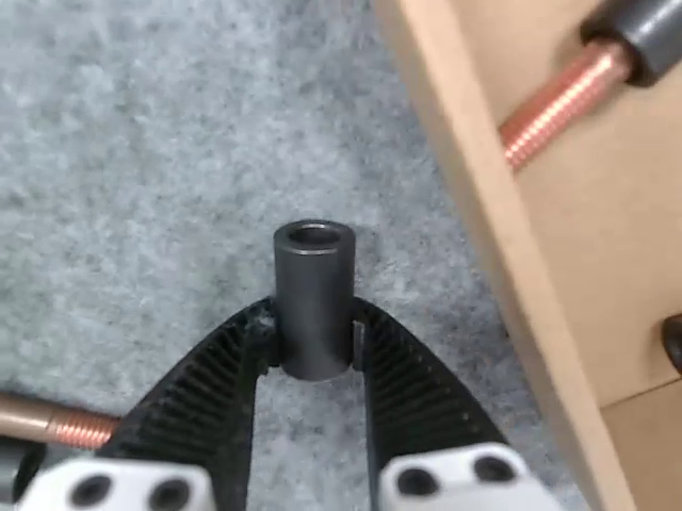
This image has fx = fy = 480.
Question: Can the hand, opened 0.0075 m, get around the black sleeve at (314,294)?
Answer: no

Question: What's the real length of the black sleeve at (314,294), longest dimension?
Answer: approx. 0.039 m

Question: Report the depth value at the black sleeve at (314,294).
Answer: approx. 0.105 m

